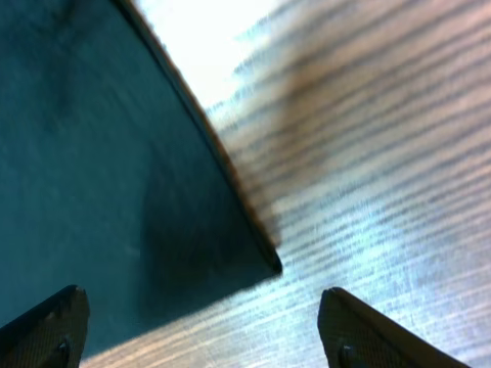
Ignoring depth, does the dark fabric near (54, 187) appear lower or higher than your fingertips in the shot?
The dark fabric near (54, 187) is higher in the shot.

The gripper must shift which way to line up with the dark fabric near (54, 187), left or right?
My answer: left.

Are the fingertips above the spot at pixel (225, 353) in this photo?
Yes.

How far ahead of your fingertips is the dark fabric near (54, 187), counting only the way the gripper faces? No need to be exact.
Looks like 2 inches.

